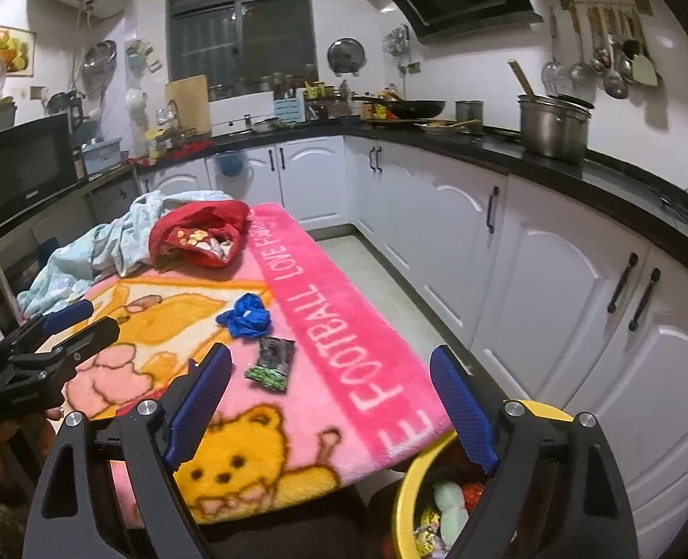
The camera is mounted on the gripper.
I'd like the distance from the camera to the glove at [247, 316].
0.367 m
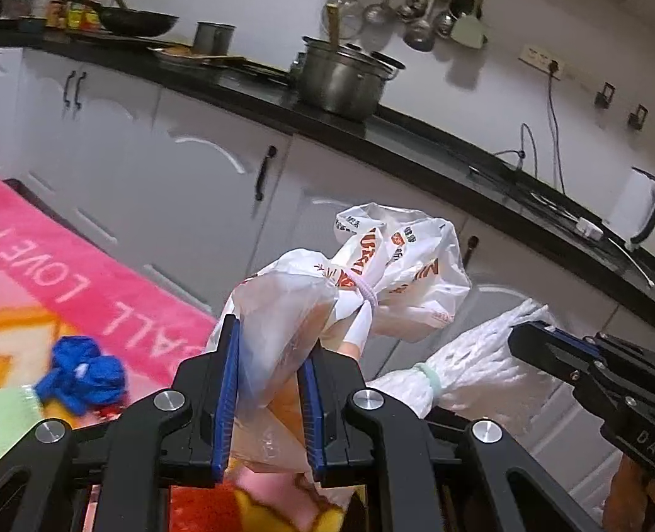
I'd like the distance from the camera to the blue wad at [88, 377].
0.259 m
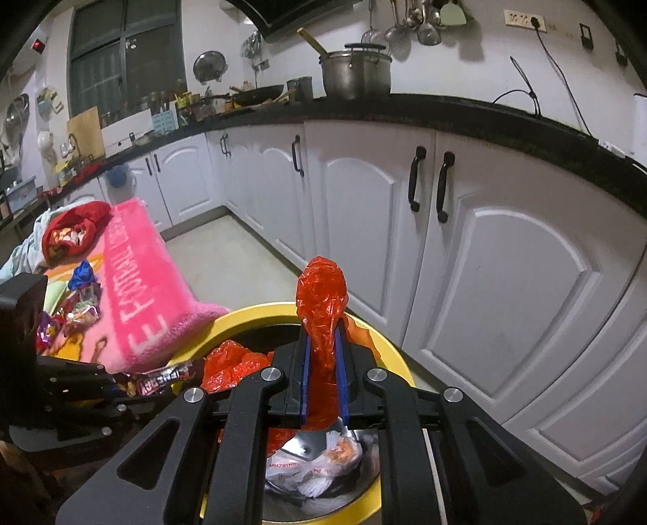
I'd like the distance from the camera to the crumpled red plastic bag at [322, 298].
0.121 m
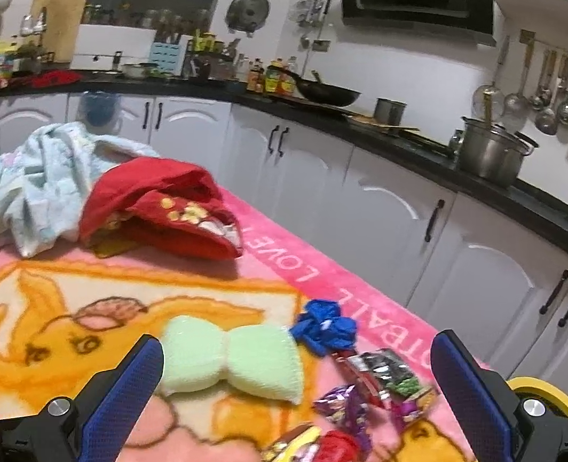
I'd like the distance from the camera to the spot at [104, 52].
1.515 m
